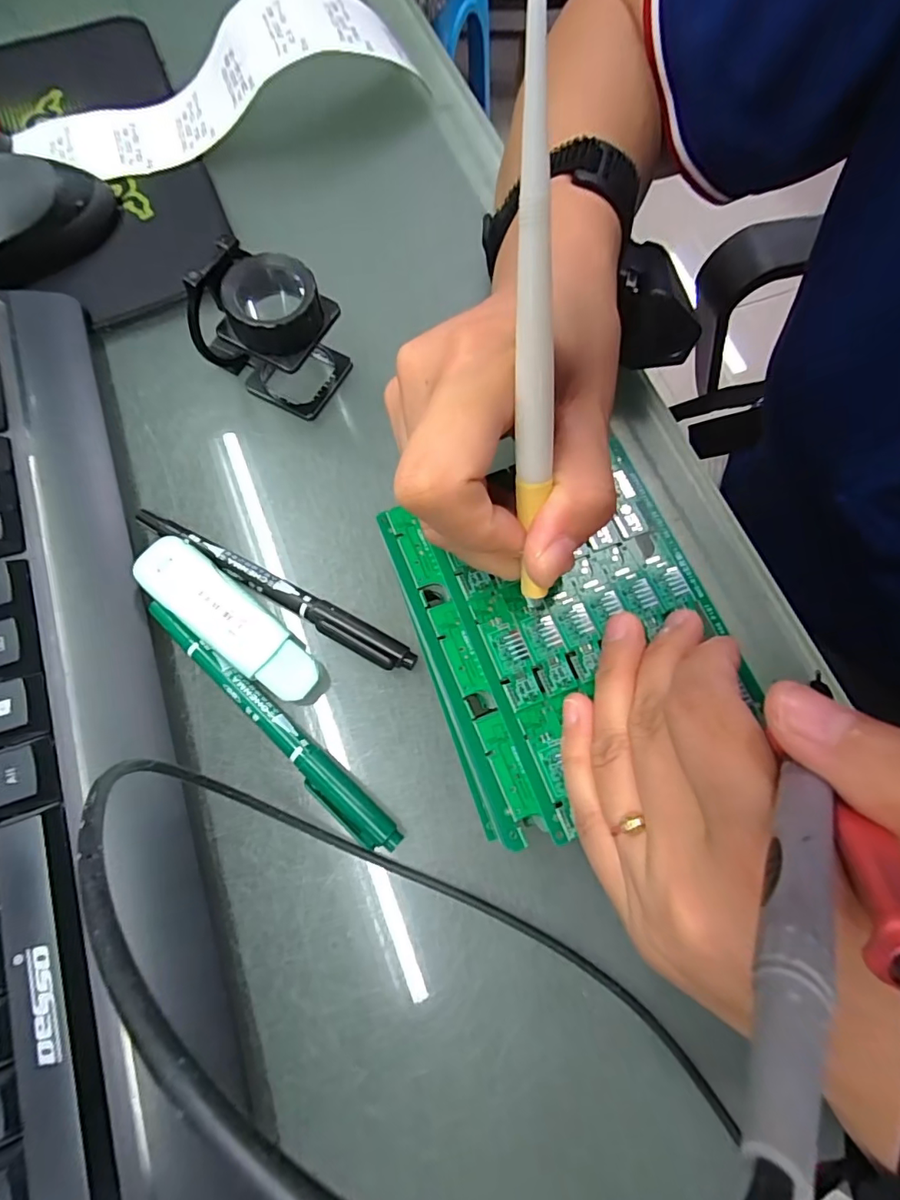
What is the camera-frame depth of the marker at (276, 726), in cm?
20.4
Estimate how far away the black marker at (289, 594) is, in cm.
22.2
